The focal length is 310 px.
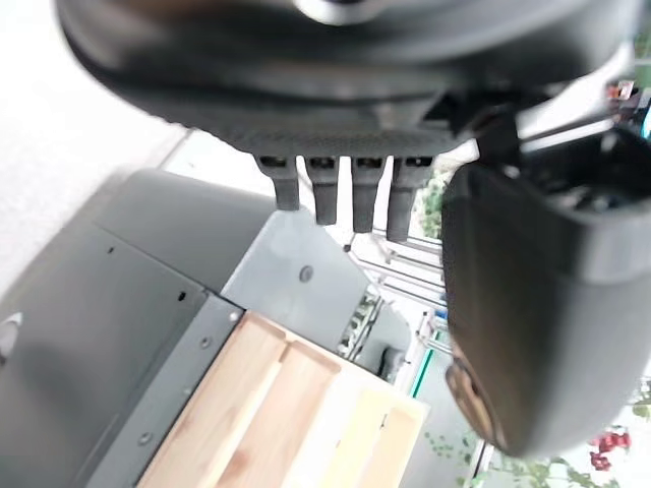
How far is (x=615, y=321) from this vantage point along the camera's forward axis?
0.198 feet

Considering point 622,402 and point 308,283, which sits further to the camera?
point 308,283

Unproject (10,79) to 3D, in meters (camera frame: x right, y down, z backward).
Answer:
(-0.446, -0.237, -0.402)

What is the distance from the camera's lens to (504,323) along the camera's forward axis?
0.073 metres

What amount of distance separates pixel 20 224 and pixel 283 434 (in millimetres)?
514

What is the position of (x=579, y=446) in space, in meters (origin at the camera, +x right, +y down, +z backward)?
(0.063, 0.051, -0.081)

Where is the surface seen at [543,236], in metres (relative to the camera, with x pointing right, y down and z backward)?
(0.038, -0.004, -0.059)

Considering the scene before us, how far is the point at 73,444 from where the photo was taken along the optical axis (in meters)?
0.283

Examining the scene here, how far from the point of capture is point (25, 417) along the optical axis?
1.069 feet

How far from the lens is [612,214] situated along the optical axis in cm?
5.2

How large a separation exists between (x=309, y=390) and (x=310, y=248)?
0.169 metres

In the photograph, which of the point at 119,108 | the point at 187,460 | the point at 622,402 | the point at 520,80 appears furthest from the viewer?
the point at 119,108

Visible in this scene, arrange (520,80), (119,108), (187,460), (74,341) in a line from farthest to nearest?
1. (119,108)
2. (74,341)
3. (187,460)
4. (520,80)

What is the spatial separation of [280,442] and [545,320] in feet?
0.856

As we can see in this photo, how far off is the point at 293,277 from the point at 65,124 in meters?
0.433

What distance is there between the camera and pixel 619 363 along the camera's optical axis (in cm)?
6.6

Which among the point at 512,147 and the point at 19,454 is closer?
the point at 512,147

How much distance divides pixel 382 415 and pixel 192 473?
395 millimetres

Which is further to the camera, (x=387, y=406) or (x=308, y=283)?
(x=387, y=406)

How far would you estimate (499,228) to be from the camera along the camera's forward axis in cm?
6.7

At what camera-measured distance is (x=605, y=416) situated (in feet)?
0.243

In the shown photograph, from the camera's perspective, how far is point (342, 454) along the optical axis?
581 millimetres

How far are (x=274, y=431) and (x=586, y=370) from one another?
0.858 feet
